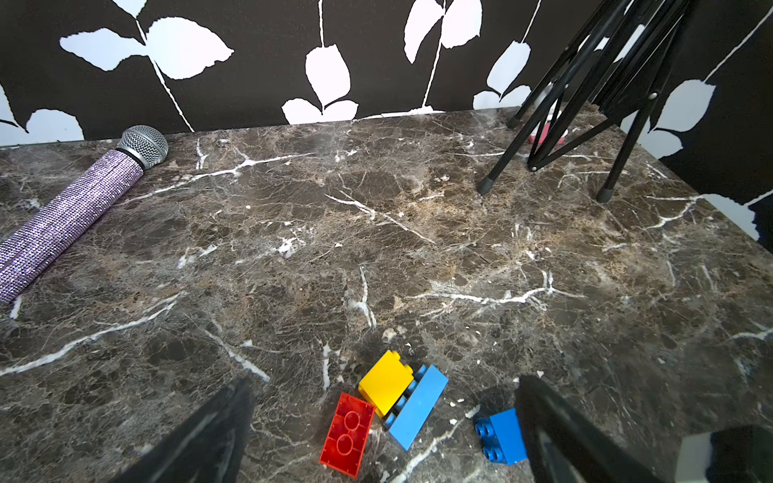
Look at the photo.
Q1. how much do we shift the wrist sideways to center the fingers on the red brick located at 348,434
A) left: 26 millimeters
B) right: 26 millimeters
A1. A

Q2. In this picture, how far from the camera is the yellow brick located at 385,380?
A) 237 millimeters
B) 1817 millimeters
C) 921 millimeters
D) 467 millimeters
A2. A

Q3. Need the left-right offset of the yellow brick located at 385,380 wrt the fingertips. I need it in mm.
A3. right: 5 millimeters

Q4. How far forward is the light-blue brick located at 418,407, measured from the fingertips along where the gripper points?
A) 52 millimeters
B) 186 millimeters
C) 80 millimeters
D) 122 millimeters
A4. C

Q5. Give the horizontal offset in the image from the fingertips to the light-blue brick located at 418,407.
A) left: 32 millimeters
B) right: 32 millimeters
A5. B

Q6. Give the up/down error between the gripper's forward axis and the red brick located at 348,434, measured in the wrist camera view.
A) down: 154 millimeters
B) up: 154 millimeters
A6. A

Q7. Is moving up or moving down in the wrist cam view what aims the gripper at the light-blue brick located at 418,407?
A) up
B) down
A7. B

